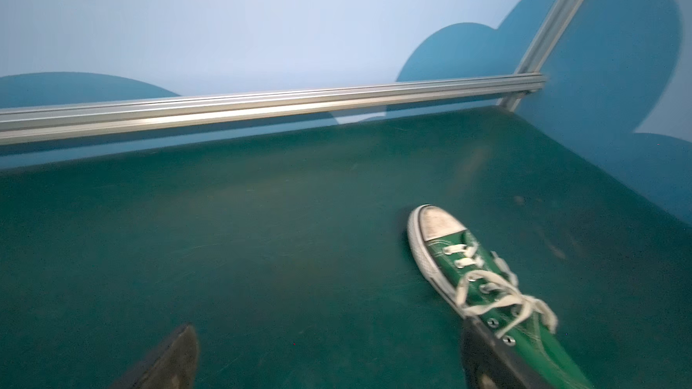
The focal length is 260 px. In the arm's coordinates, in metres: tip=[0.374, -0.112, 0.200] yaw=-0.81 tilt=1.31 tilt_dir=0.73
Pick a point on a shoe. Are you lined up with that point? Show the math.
Shoe: at (464, 269)
Where the gripper would land if it went straight down: below the picture
Error right in the picture ~ 0.179 m
Error up in the picture ~ 0.117 m
Picture right, in the arm's axes = (cos(yaw), sin(yaw)) = (cos(-0.81), sin(-0.81)) = (0.689, -0.724)
Picture up, in the arm's axes = (-sin(yaw), cos(yaw)) = (0.724, 0.689)
Move = error right * picture right + error up * picture up = 0.179 * (0.689, -0.724) + 0.117 * (0.724, 0.689) = (0.208, -0.049) m
Target = tip + move = (0.374, -0.112) + (0.208, -0.049) = (0.582, -0.161) m
Distance to move = sqrt(0.208**2 + (-0.049)**2) = 0.214 m
Lined up (within 0.02 m)? 0.214 >= 0.02, so no
